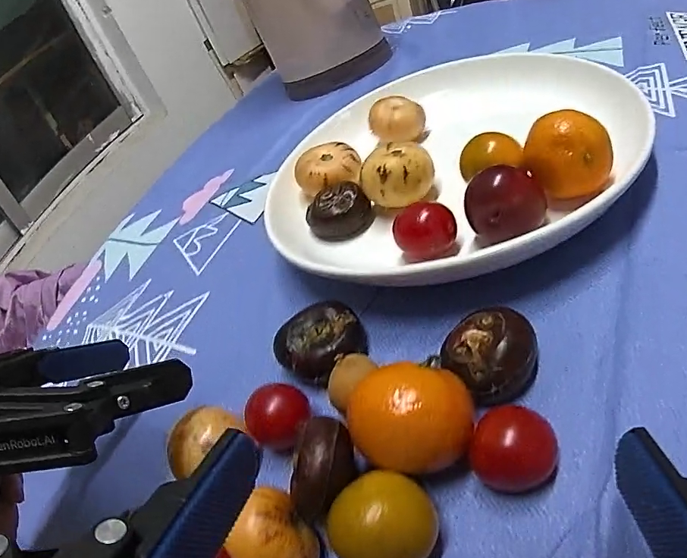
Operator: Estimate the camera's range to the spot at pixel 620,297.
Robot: 7.1 inches
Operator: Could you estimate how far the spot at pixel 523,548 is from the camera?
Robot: 5.1 inches
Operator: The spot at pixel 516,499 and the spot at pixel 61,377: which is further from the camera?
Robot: The spot at pixel 61,377
